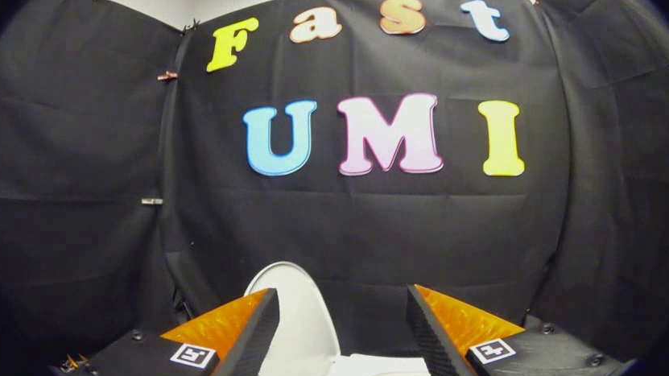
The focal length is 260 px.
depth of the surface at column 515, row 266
The surface at column 515, row 266 sits about 30.6 inches away.
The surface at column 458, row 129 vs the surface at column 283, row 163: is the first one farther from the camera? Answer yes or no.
no
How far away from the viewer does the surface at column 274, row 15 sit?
It's roughly 42.3 inches from the lens.
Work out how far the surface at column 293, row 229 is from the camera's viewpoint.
About 38.8 inches from the camera.
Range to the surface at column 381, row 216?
It's 35.1 inches away.
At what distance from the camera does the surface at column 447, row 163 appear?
Depth: 32.8 inches.
